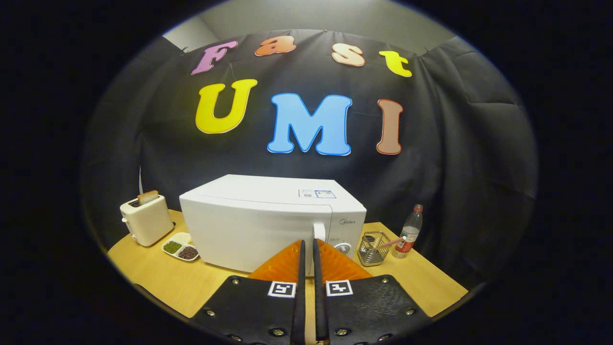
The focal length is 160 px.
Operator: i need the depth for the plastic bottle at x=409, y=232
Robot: Its depth is about 375 mm.
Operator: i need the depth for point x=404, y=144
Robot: Its depth is about 630 mm.
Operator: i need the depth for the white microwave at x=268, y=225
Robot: Its depth is about 271 mm.
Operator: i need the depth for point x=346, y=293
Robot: Its depth is about 59 mm.
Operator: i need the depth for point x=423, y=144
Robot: Its depth is about 611 mm.
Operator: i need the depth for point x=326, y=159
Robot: Its depth is about 636 mm.
